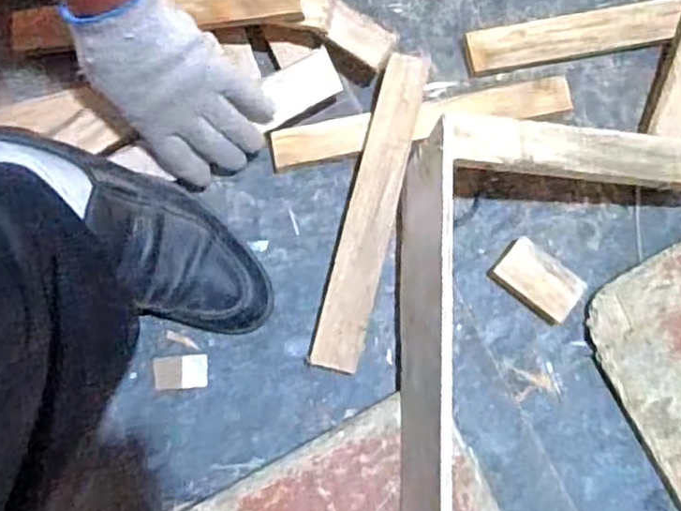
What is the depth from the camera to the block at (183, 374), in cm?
55.5
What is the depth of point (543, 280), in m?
0.56
